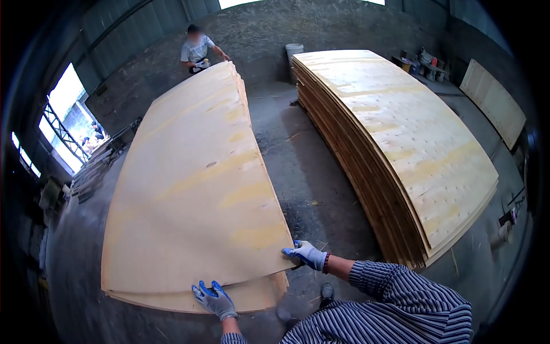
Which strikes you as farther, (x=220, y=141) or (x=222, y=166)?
(x=220, y=141)

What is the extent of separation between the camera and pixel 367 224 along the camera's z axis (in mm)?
1263

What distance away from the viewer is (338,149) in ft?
5.15

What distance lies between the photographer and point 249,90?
298.8cm

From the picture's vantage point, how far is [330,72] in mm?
1411

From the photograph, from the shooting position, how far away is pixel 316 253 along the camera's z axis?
44.2 cm

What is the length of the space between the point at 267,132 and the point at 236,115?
4.085 ft

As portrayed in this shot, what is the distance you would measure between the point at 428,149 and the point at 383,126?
14.11 inches

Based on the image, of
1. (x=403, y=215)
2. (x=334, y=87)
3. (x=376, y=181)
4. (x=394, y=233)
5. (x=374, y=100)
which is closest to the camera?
(x=403, y=215)

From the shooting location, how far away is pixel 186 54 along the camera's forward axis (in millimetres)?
1641

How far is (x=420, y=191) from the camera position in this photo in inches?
25.86

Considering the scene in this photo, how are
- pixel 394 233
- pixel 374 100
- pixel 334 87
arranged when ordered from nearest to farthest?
pixel 394 233, pixel 374 100, pixel 334 87

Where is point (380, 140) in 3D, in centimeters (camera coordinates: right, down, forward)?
(64.2, -18.6, 88.3)

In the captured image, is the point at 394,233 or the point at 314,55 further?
the point at 314,55

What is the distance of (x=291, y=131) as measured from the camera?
2125 millimetres

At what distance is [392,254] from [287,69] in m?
3.05

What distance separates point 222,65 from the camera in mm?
1823

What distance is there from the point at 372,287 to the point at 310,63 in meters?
1.95

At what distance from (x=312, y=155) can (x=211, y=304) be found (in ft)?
5.73

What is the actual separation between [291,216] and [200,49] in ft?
7.47

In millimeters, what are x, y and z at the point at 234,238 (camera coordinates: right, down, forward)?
(-124, 225, 561)

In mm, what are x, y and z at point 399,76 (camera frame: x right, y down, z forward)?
(1319, -991, 1248)

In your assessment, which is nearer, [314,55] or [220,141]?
[220,141]
